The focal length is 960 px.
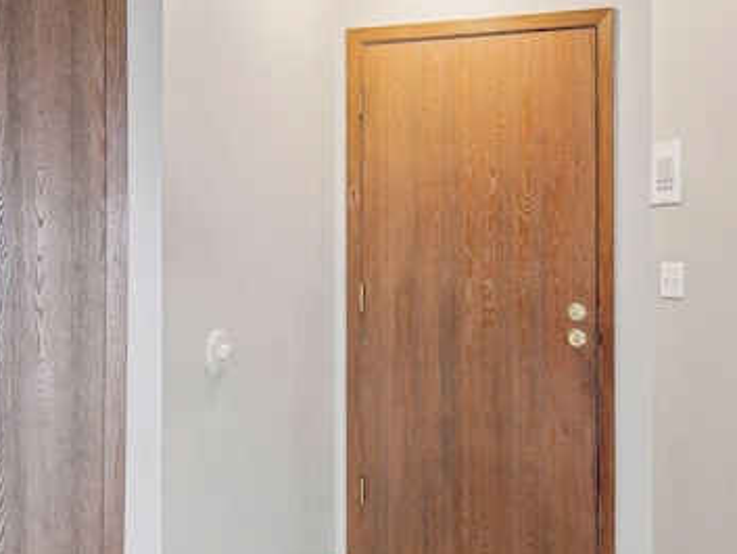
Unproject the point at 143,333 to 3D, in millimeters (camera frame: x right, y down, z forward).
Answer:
(-574, 146, 2544)

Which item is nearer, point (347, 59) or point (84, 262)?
point (84, 262)

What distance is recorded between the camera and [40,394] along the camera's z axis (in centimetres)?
245

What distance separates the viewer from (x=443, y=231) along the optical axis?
3382mm

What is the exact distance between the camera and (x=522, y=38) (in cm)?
331

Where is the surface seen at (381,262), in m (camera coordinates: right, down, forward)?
(0.05, -0.05, 3.49)

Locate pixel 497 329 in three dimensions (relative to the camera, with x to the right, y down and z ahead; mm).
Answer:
(451, 182, 3316)

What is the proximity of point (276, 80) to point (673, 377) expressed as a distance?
1612 mm

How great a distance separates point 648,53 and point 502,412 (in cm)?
132

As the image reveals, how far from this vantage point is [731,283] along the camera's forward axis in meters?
2.81

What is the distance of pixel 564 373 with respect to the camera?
10.6 ft

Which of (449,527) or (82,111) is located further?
(449,527)

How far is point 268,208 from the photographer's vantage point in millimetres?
3127

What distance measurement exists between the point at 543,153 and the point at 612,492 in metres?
1.18

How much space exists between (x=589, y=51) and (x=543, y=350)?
1.03 m

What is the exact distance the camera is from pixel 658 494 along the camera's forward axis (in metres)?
3.12

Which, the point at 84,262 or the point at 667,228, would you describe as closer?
the point at 84,262

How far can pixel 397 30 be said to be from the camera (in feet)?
11.4

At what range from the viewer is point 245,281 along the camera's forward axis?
2.99 metres

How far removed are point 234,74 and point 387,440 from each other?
4.55 ft

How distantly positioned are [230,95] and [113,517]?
1.24 meters
